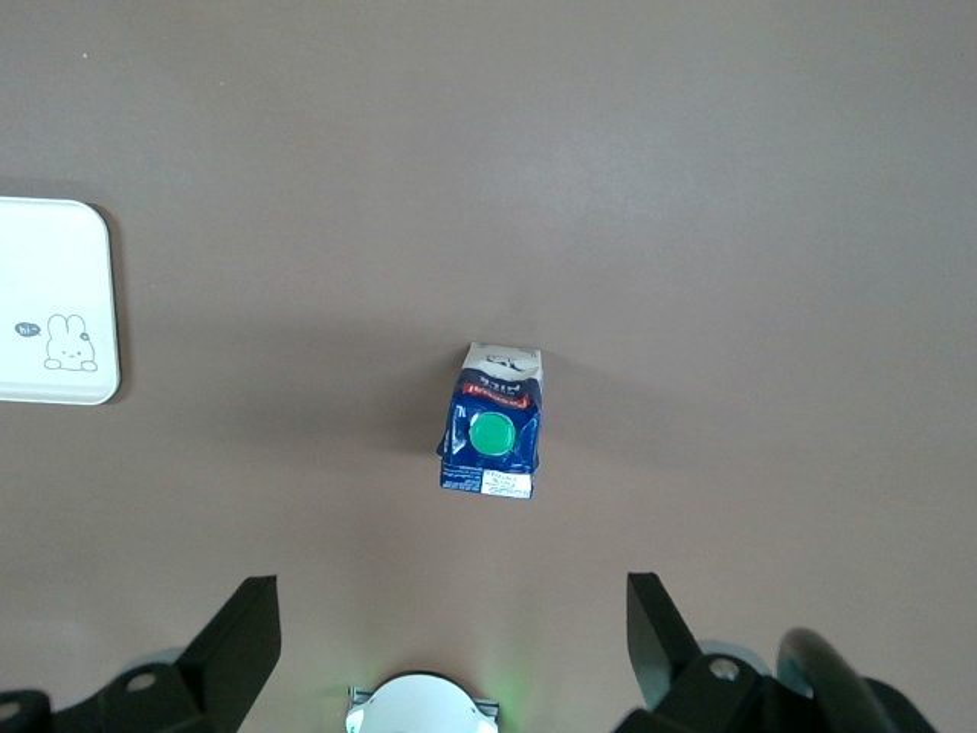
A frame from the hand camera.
Is the milk to the gripper's left or to its right?
Right.
how far do the fingers have to go forward to get to the milk
11.0 in.
